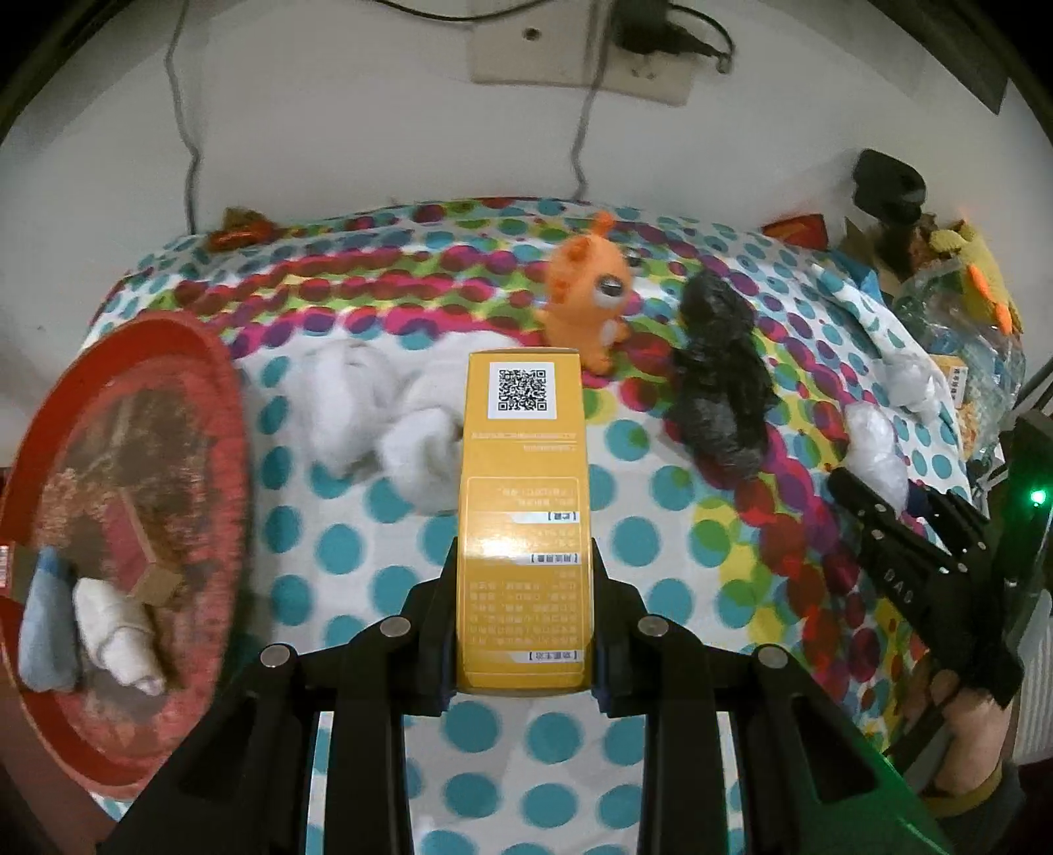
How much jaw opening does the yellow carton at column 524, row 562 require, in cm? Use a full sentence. The width of the yellow carton at column 524, row 562 is 3.0 centimeters.
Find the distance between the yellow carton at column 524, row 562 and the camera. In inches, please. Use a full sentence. The distance between the lens and the yellow carton at column 524, row 562 is 3.5 inches.
